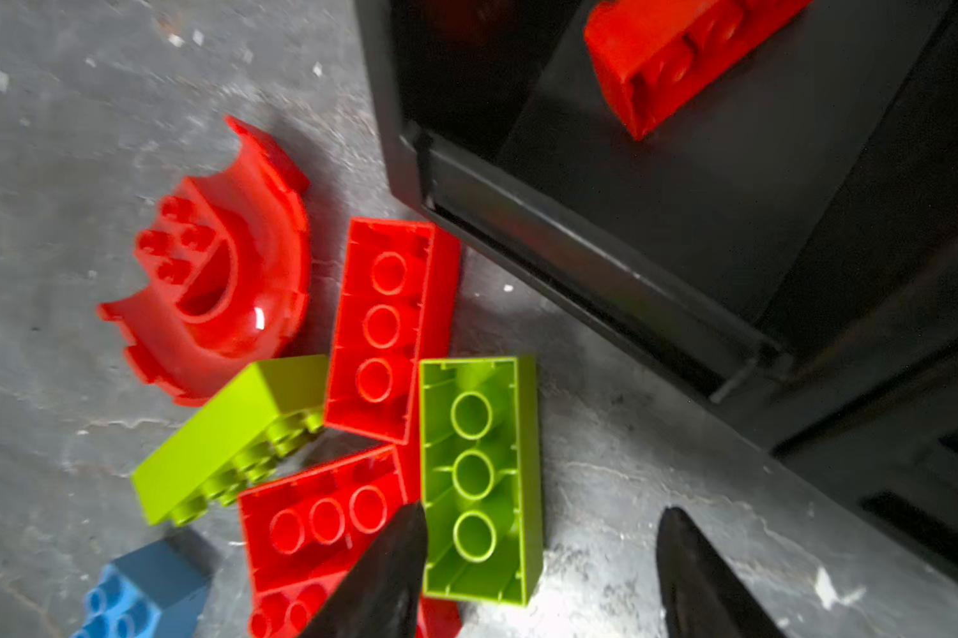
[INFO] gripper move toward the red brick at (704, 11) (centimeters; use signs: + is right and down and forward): [+4.1, -9.5, +6.0]
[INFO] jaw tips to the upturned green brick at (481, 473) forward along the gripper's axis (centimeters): 2.9
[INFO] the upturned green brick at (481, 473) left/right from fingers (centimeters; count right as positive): -1.7
